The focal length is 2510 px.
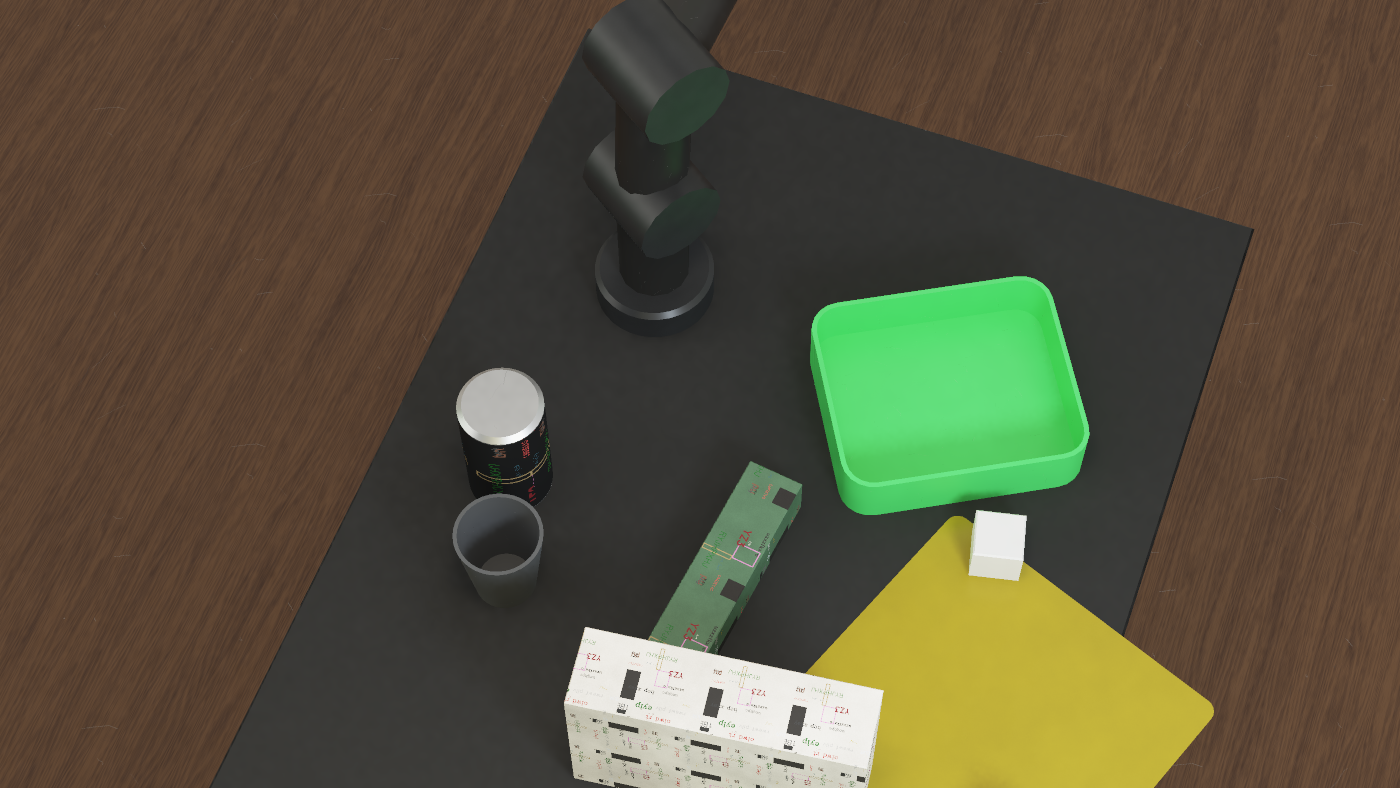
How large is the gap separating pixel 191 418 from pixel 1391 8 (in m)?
1.54

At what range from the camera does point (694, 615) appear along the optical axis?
187.2cm

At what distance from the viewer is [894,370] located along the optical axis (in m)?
2.02

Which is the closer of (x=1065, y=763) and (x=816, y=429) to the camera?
(x=1065, y=763)

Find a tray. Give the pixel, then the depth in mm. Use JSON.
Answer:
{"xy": [947, 395], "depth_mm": 2006}

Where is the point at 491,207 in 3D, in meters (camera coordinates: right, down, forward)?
(-0.246, -0.220, 2.954)

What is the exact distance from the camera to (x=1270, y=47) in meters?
3.06

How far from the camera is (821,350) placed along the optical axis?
2.03 metres

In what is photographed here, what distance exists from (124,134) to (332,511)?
0.58 m

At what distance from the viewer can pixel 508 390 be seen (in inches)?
73.75

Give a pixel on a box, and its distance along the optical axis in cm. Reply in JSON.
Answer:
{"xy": [730, 562], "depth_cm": 189.4}

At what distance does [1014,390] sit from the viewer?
200.8 cm

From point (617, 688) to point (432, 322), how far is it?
1.21 m

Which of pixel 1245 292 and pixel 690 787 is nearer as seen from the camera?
pixel 690 787

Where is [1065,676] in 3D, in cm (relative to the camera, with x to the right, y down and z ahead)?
(27.5, 21.3, 188.9)

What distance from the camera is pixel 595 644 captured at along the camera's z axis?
1745 millimetres

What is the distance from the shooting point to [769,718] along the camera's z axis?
171.7 cm

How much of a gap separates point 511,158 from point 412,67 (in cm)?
18.4

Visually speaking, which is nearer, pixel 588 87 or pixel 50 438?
pixel 588 87
